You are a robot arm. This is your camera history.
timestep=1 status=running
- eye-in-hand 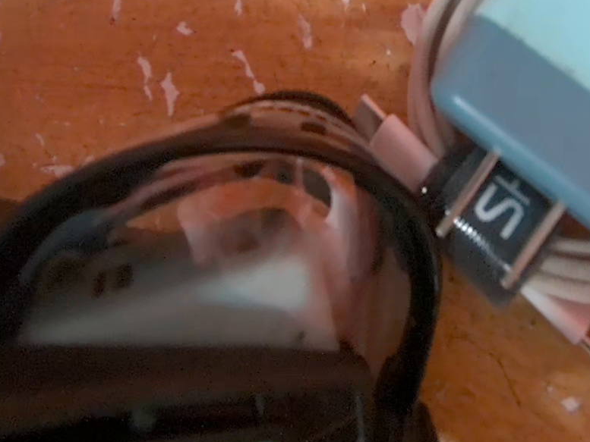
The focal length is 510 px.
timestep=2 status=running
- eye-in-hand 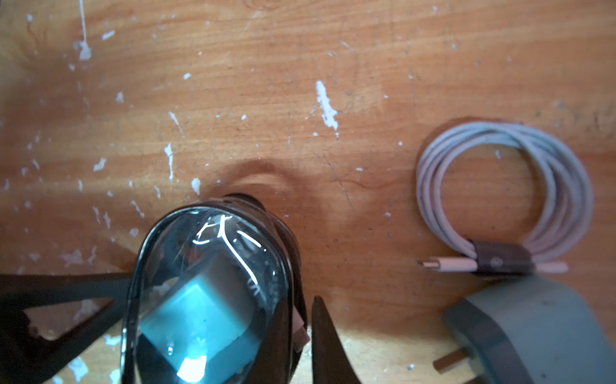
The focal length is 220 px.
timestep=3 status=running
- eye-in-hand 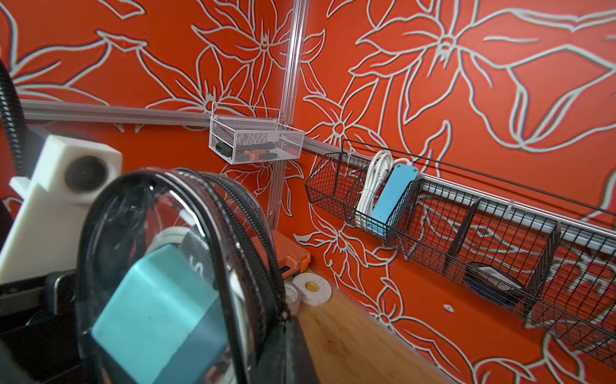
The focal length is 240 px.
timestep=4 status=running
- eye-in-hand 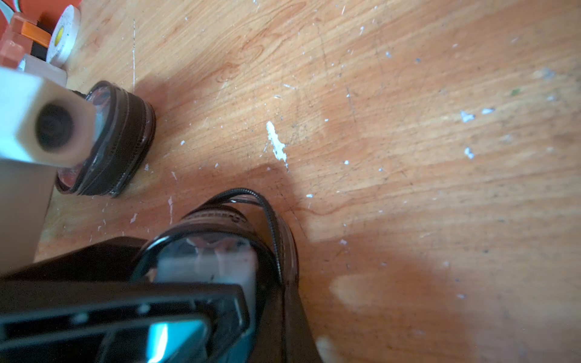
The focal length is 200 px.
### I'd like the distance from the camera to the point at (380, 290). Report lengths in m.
0.087

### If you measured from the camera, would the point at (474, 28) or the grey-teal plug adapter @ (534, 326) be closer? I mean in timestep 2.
grey-teal plug adapter @ (534, 326)

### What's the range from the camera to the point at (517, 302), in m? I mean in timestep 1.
0.101

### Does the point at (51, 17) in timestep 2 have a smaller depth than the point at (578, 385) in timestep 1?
nope

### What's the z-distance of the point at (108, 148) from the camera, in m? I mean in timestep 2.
0.145

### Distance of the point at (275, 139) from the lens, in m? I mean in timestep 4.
0.126

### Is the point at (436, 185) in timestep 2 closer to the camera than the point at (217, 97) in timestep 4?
yep

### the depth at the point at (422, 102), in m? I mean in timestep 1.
0.098

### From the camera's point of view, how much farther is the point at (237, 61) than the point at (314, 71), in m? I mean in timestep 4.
0.034

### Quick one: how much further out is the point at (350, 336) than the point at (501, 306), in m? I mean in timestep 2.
0.026

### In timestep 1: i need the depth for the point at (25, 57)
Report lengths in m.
0.166

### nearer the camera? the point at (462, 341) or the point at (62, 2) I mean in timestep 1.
point at (462, 341)

